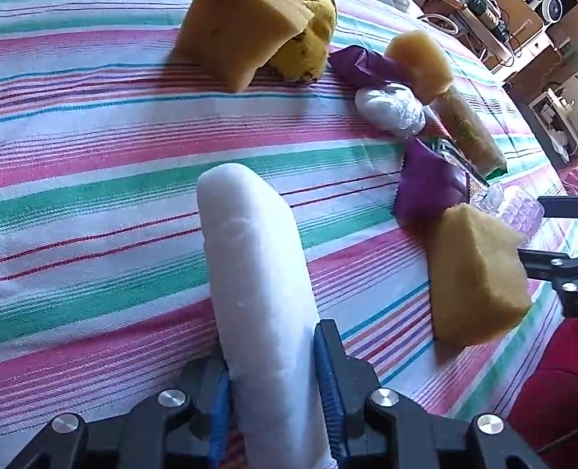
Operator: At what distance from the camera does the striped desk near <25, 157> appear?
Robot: 0.122 m
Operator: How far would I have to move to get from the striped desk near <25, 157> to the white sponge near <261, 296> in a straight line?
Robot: 0.123 m
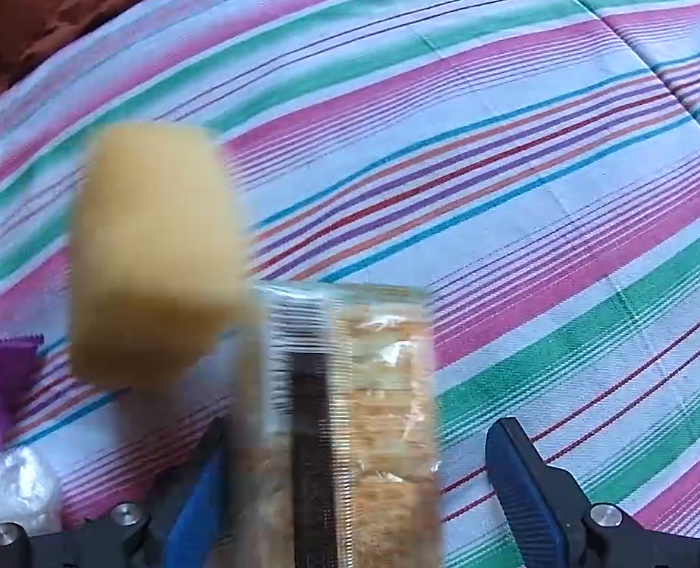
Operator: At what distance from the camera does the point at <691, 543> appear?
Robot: 0.058 m
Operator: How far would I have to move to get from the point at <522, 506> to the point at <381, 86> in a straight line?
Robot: 0.156 m
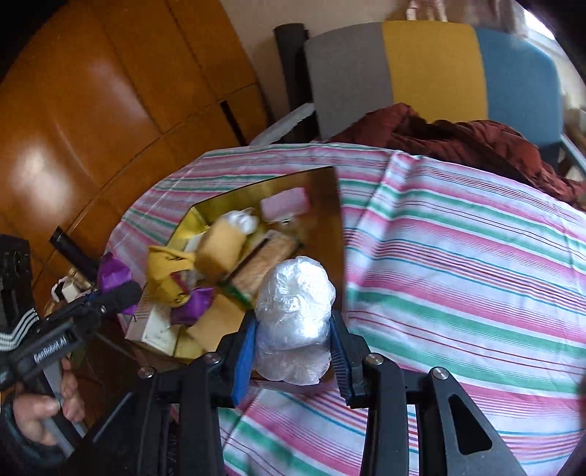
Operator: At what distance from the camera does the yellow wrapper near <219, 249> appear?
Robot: 0.285 m
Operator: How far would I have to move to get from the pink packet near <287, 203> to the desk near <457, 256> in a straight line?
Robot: 0.238 m
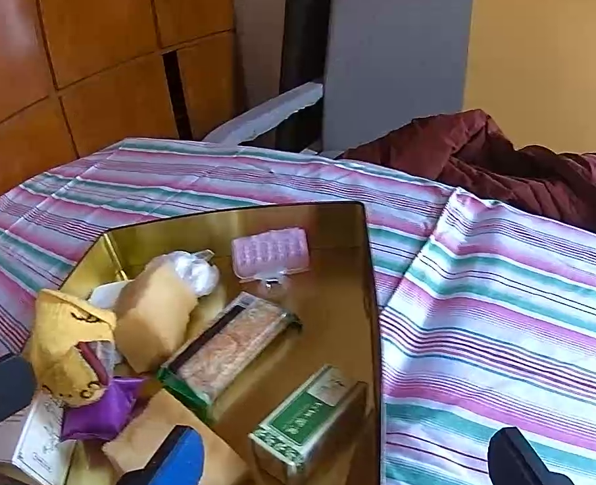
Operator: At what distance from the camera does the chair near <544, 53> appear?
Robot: 0.725 m
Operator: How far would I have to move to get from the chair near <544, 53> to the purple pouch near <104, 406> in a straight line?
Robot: 0.998 m
